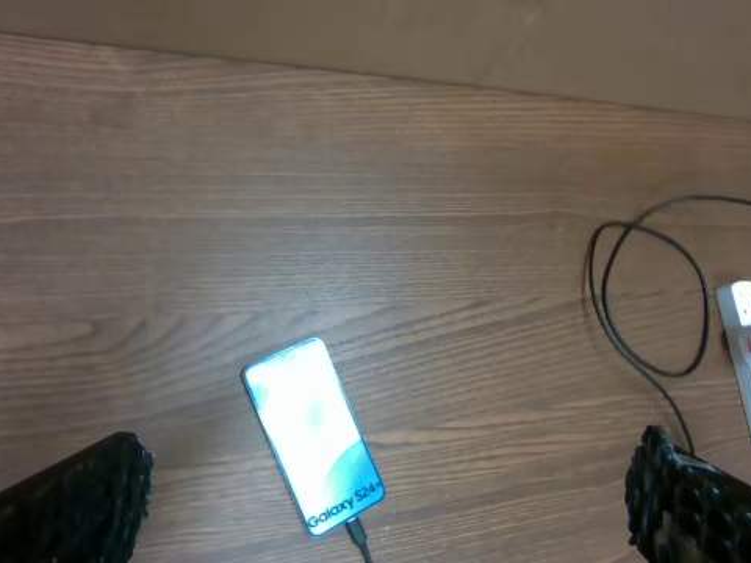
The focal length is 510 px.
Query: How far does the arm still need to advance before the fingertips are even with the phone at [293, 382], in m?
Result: Approx. 0.294 metres.
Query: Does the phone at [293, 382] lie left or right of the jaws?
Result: Left, as far as I can tell.
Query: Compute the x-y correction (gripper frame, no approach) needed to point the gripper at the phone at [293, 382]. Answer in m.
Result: You'd move 0.092 metres to the left and 0.205 metres down.
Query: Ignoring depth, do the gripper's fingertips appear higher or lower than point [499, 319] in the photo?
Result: The gripper's fingertips are lower in the photo.
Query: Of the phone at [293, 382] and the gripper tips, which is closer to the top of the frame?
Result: The phone at [293, 382] is closer to the top edge than the gripper tips.
